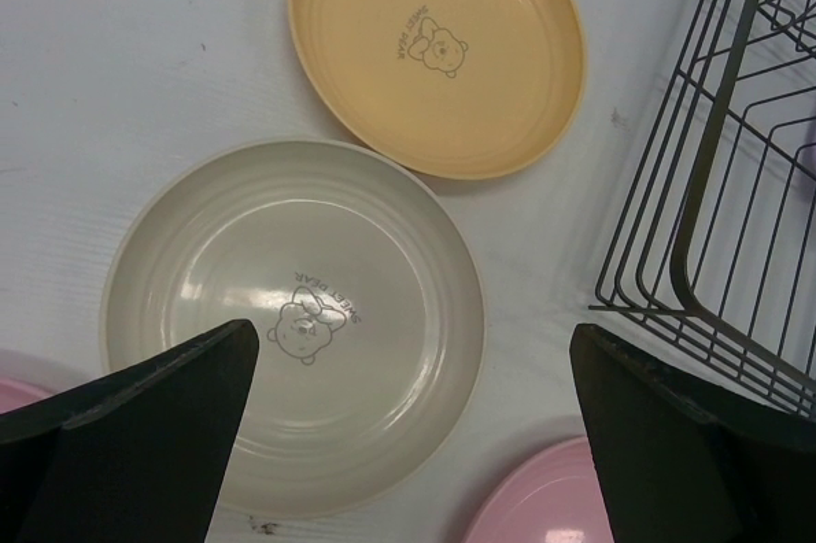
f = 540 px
[request] Would telling the robot to swing its gripper leftward in the camera frame send it away from it or toward it, with respect to the bear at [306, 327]?
[reply] Toward it.
[request] The pink plate at [541, 536] would end up on which side, right or left, if the picture were turned through 360°?
[reply] Right.
[request] To close up the packing gap between the gripper and the bear, which direction should the bear be pushed, as seen from the camera, left or right?
[reply] Right.
